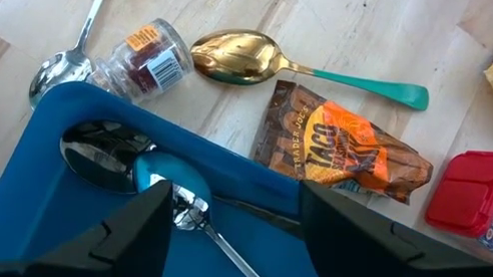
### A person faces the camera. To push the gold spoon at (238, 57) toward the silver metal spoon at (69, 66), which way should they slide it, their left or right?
right

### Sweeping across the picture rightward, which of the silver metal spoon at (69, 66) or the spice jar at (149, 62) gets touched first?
the silver metal spoon

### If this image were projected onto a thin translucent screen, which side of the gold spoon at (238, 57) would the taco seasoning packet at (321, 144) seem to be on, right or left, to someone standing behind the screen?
left

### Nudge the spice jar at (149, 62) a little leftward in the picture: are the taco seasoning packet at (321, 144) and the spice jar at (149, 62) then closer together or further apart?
further apart

